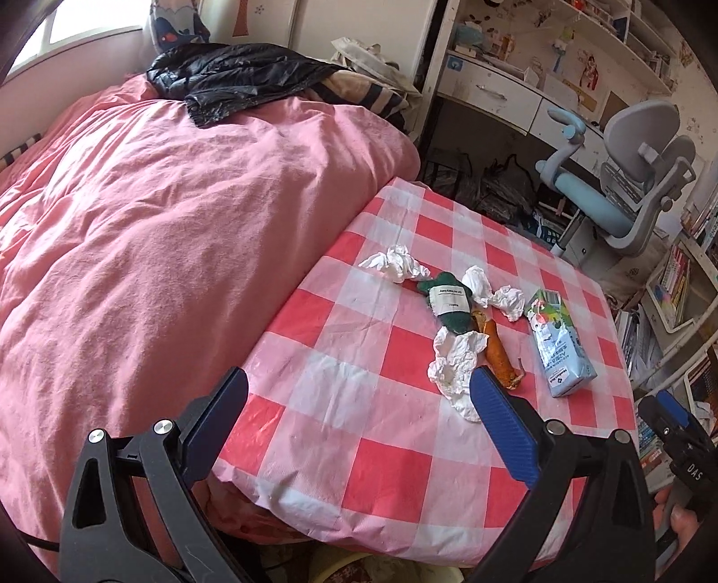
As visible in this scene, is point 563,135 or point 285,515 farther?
point 563,135

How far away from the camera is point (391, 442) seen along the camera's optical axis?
0.174 metres

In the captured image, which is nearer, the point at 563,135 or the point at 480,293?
the point at 480,293

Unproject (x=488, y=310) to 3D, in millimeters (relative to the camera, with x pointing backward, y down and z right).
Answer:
(-294, 21, 151)

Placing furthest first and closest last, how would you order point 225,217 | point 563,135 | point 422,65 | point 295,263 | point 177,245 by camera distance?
point 422,65
point 563,135
point 295,263
point 225,217
point 177,245

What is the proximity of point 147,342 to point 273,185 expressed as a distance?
0.205 m

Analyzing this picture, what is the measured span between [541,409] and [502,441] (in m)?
0.204

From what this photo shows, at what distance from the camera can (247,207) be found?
0.247 metres

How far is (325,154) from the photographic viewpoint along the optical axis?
0.359 m

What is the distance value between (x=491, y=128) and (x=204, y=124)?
150.2 cm

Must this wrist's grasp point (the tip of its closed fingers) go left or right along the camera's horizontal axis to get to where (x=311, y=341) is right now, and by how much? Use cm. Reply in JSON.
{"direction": "left", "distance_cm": 3.7}

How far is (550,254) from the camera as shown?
1.423ft

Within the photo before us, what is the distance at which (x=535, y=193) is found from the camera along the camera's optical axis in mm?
1332

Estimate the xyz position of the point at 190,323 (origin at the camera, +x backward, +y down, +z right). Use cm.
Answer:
(-17.0, 2.2, -11.9)

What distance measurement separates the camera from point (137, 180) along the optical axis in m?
0.234

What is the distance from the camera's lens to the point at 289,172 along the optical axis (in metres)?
0.299

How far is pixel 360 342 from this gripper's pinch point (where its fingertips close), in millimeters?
98

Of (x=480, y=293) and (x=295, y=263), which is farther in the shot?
(x=480, y=293)

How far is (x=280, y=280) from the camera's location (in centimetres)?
24.1

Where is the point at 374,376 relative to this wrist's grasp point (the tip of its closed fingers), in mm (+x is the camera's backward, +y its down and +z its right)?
(-79, 31, 13)

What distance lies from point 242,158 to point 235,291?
0.207 m

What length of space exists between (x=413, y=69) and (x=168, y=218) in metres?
1.046

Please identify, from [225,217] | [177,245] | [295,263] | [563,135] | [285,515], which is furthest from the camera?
[563,135]

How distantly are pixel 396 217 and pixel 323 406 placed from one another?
278 millimetres

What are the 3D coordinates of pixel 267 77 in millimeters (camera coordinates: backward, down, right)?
(-489, -512, -214)

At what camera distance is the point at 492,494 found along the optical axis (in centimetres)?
15.2

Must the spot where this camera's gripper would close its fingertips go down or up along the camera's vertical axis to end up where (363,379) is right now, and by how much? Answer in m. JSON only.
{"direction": "down", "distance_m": 0.032}
